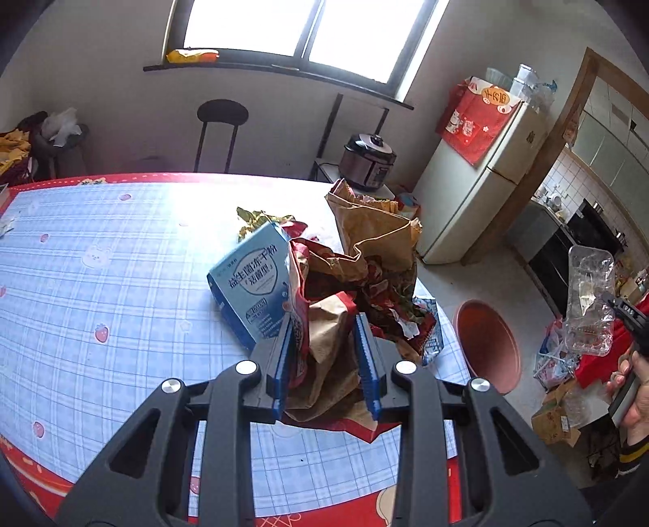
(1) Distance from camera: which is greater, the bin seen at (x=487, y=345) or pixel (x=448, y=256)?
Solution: pixel (x=448, y=256)
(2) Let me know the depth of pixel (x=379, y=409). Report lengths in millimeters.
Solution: 64 millimeters
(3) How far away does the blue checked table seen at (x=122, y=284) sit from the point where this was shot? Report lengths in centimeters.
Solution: 28.9 centimeters
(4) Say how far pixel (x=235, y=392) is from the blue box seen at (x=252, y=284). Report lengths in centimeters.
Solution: 25.6 centimeters
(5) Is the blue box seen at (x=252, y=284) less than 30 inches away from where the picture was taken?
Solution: yes
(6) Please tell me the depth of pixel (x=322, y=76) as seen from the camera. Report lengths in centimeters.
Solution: 106.1 centimeters
